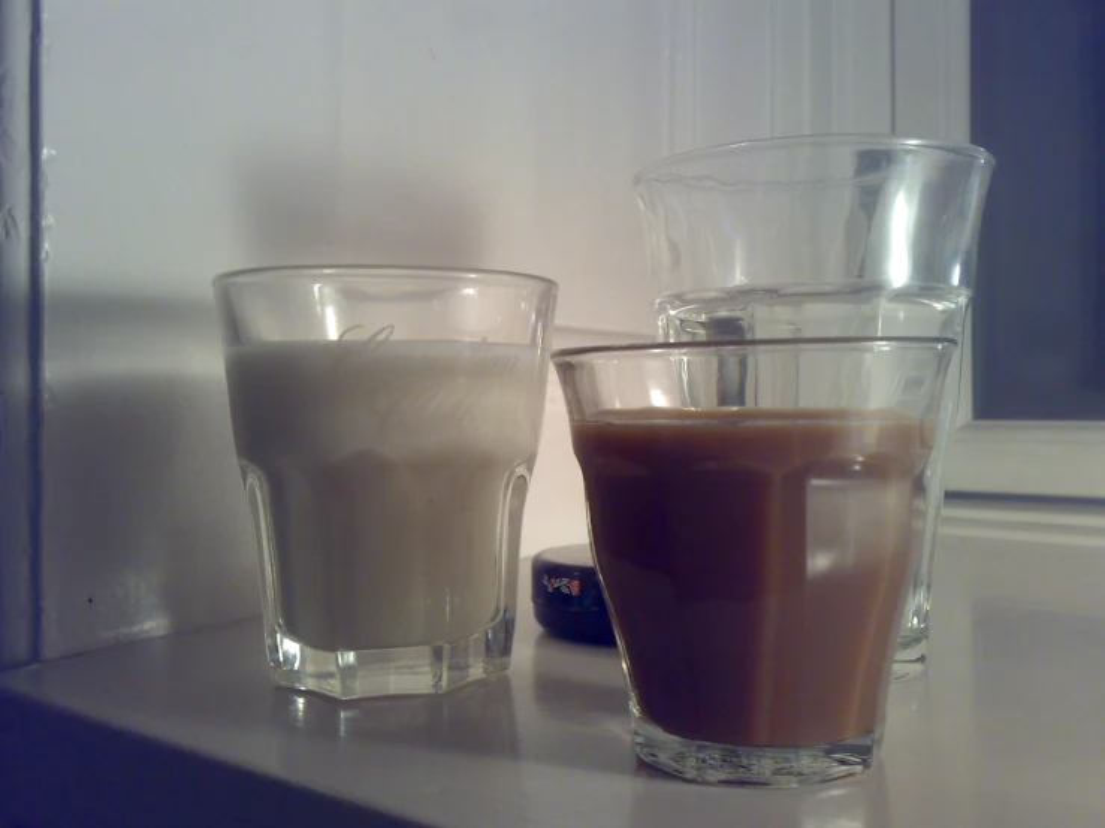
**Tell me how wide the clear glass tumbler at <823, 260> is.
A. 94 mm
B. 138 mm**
A

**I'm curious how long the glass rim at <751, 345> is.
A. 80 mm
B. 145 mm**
A

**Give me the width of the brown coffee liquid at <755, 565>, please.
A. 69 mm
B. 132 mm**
A

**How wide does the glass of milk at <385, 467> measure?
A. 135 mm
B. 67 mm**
B

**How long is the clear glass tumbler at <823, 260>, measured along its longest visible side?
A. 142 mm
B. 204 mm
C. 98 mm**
A

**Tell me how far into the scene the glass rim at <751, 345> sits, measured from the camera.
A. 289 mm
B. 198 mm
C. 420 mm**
A

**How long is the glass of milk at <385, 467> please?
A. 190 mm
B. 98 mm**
B

